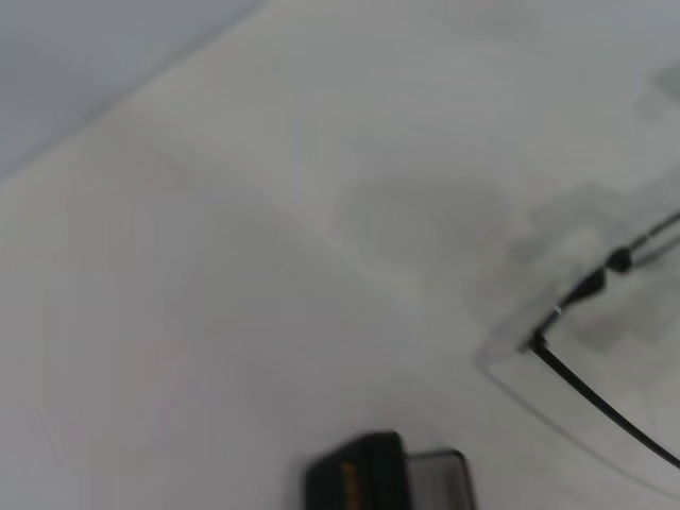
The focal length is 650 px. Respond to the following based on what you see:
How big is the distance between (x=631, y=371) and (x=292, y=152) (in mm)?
276

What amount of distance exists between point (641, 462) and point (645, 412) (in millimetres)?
30

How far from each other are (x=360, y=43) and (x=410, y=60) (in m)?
0.043

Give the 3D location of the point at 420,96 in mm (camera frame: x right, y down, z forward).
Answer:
(67, -124, 496)

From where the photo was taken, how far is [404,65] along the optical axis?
507mm

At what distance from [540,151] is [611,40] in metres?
0.119

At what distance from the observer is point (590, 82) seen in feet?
1.622

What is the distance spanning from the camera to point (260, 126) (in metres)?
0.496

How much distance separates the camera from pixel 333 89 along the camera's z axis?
503 millimetres

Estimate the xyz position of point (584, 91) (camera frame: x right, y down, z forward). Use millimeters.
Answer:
(189, -125, 491)

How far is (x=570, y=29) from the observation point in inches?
20.29

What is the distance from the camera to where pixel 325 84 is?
1.656 ft

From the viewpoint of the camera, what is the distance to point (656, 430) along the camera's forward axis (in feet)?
1.300

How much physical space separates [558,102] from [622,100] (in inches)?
1.84

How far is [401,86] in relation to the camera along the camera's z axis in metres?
0.499

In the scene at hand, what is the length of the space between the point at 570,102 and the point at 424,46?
0.119 m

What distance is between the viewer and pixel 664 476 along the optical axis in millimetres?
387

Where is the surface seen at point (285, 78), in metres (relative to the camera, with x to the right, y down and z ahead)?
(-0.037, -0.141, 0.509)
